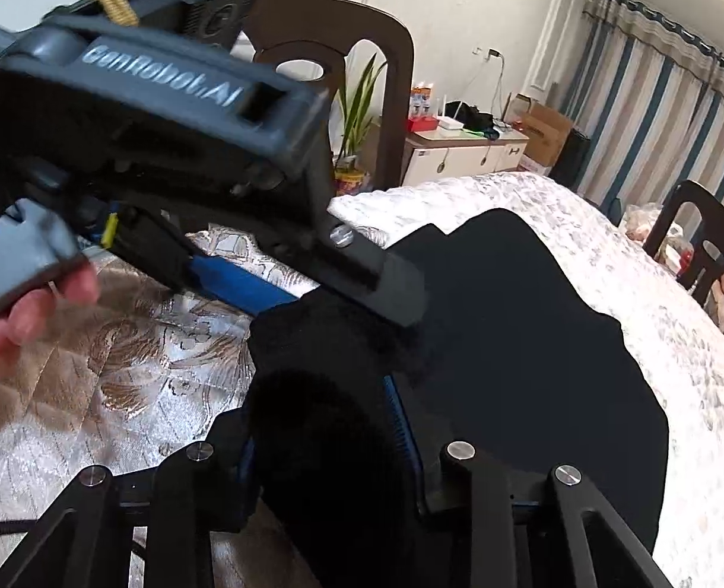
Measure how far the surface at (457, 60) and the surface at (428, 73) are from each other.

0.31 m

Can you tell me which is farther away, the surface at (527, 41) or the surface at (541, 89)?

the surface at (541, 89)

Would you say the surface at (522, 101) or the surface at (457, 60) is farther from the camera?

the surface at (522, 101)

